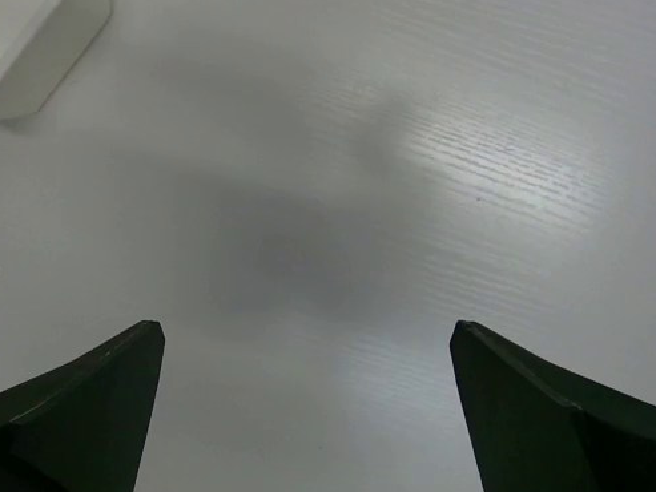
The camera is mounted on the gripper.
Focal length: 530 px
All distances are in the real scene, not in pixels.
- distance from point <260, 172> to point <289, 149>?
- Close to 2 centimetres.
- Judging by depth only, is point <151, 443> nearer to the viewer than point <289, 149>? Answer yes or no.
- no
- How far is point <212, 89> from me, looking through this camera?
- Somewhere near 27 centimetres.
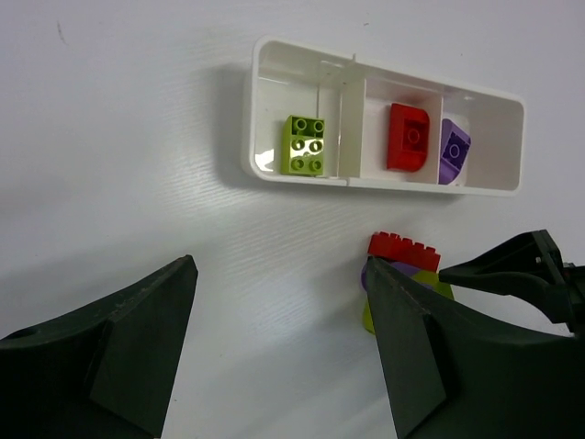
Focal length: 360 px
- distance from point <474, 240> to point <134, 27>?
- Close to 39 centimetres.
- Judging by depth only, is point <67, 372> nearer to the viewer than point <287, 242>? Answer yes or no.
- yes
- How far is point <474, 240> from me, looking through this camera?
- Somewhere near 41 centimetres.
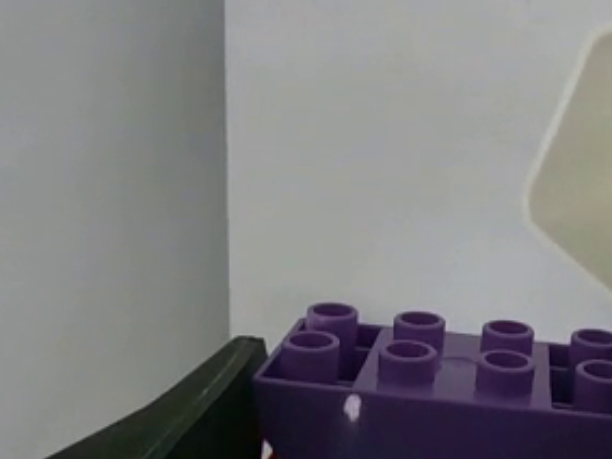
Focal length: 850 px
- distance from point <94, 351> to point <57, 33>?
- Close to 27 centimetres.
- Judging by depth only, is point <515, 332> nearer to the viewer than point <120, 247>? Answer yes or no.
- yes
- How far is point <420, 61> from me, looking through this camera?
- Somewhere near 51 centimetres.
